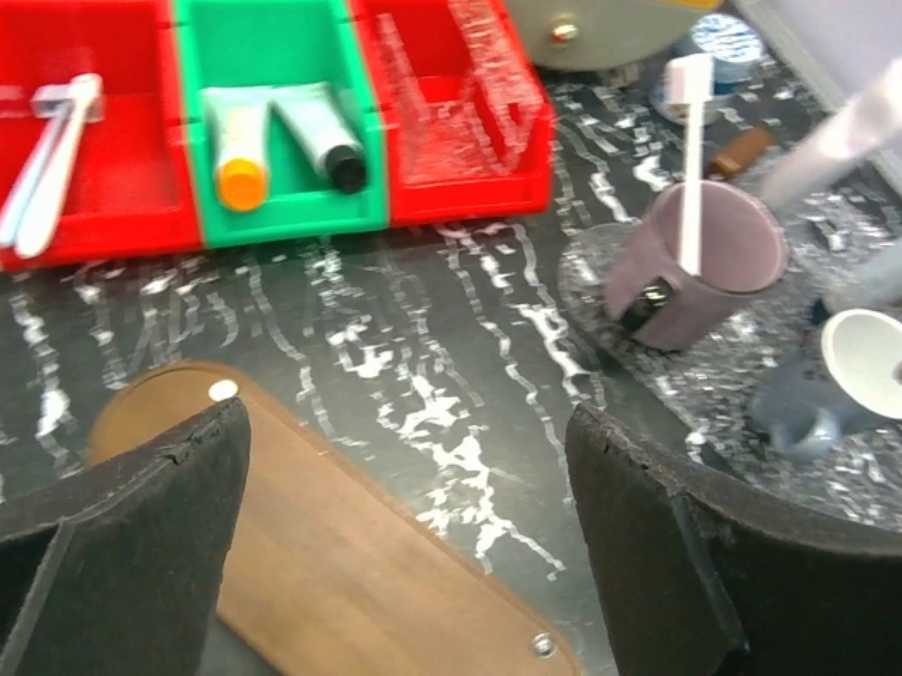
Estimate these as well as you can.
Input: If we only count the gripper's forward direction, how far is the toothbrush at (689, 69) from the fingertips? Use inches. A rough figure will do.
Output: roughly 11 inches
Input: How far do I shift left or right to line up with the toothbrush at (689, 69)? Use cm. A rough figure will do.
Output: right 17 centimeters
